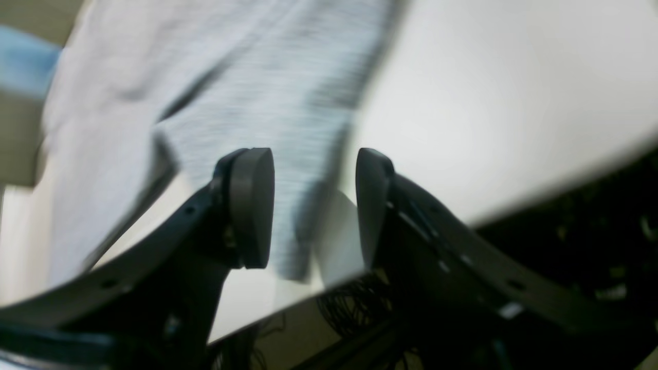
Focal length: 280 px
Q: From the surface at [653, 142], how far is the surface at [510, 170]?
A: 3.6 cm
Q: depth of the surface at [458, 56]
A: 11.4 cm
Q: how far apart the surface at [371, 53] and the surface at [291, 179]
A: 7.6 cm
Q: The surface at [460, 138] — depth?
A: 10.9 cm
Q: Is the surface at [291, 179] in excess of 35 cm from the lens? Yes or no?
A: no
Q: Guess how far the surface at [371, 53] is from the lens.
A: 13.8 cm
